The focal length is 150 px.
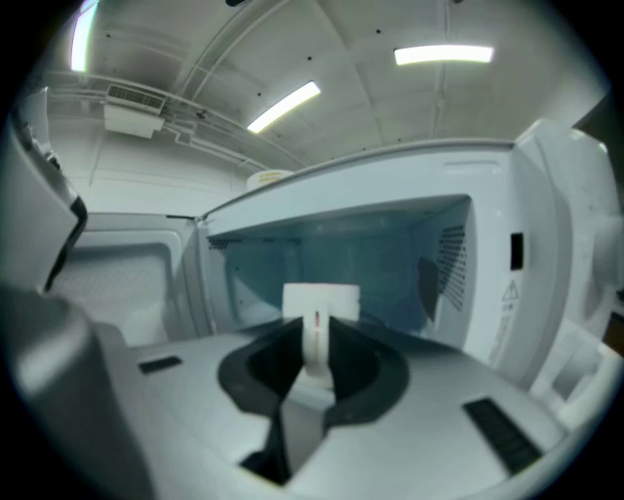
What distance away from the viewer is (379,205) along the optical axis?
0.089 m

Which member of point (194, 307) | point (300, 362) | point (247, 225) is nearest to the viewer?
point (300, 362)

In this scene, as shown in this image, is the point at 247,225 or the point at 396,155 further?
the point at 247,225

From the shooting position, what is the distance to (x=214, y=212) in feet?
0.550

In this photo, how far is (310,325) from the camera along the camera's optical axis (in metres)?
0.100

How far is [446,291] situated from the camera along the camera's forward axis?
10.5 cm

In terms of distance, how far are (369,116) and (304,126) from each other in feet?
4.989

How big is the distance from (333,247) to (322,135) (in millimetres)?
4142

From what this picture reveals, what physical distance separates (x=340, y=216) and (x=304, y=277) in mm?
314

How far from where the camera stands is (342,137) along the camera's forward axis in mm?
3379

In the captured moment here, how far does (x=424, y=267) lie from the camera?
187 mm

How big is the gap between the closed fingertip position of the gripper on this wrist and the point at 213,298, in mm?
164

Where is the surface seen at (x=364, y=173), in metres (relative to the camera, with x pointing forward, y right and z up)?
(0.085, 0.031, 0.046)

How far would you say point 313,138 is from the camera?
3417 mm

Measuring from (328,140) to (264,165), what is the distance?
74.51 inches

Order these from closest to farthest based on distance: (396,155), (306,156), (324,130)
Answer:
(396,155), (324,130), (306,156)

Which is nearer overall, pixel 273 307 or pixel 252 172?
pixel 273 307

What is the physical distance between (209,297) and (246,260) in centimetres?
9.2

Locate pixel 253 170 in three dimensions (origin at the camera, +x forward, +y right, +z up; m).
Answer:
(3.356, -1.567, 1.936)

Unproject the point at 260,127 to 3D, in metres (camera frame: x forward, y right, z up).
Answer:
(1.866, -0.858, 1.871)

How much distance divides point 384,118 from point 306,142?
210.0cm

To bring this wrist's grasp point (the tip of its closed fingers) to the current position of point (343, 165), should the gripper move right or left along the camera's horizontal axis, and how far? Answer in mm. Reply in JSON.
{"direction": "right", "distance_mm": 26}

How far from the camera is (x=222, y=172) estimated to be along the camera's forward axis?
274.4cm

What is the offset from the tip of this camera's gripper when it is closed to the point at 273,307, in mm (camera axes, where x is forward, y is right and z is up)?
(198, -86, -83)

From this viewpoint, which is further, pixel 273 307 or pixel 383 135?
pixel 383 135

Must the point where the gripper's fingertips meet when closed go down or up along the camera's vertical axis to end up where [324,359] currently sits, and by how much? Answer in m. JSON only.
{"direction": "down", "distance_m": 0.034}

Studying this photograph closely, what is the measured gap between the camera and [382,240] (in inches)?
12.13
